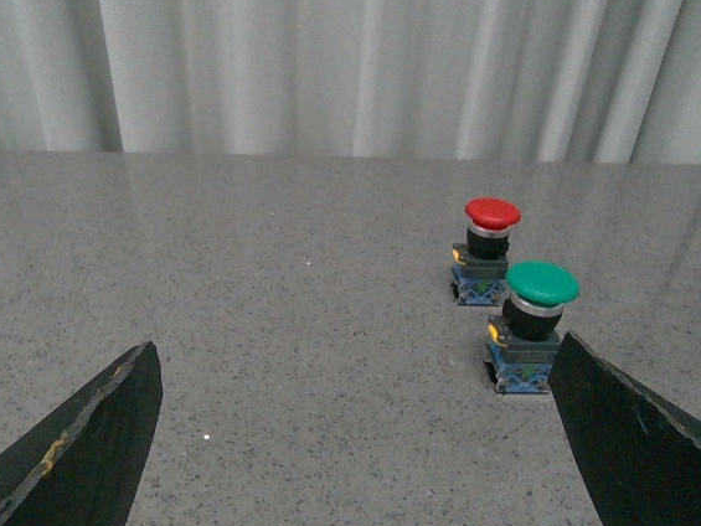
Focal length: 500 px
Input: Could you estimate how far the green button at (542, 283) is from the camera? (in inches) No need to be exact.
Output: 10
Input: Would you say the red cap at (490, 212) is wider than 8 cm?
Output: nope
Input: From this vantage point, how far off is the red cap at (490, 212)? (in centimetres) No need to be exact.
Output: 35
